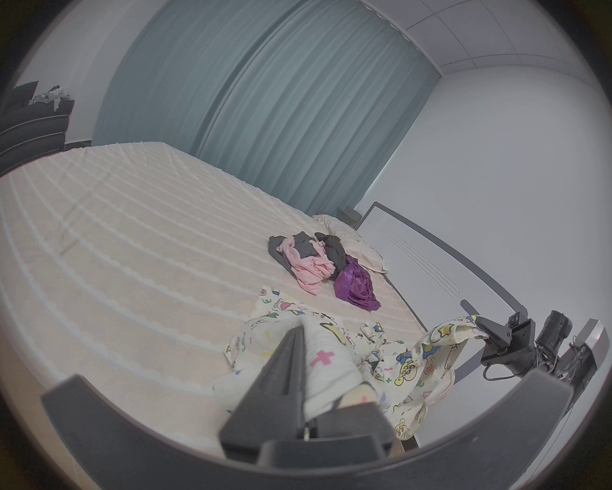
Q: Where along the depth axis is the spot at x=255, y=268, counting from the camera?
A: 47 cm
B: 101 cm
A: A
Q: Could you tell me how far apart the spot at x=267, y=137 and the spot at x=375, y=208 really are?
A: 122 cm
B: 65 cm
C: 35 cm
D: 19 cm
A: A
Q: How far from the spot at x=433, y=234 is the spot at x=356, y=201?
A: 109 cm
B: 218 cm
A: A
Q: Estimate depth: the spot at x=356, y=201.
A: 106 cm
B: 188 cm
C: 333 cm
A: B
Q: Depth to the spot at x=274, y=206, please.
A: 211 cm
B: 109 cm
A: B
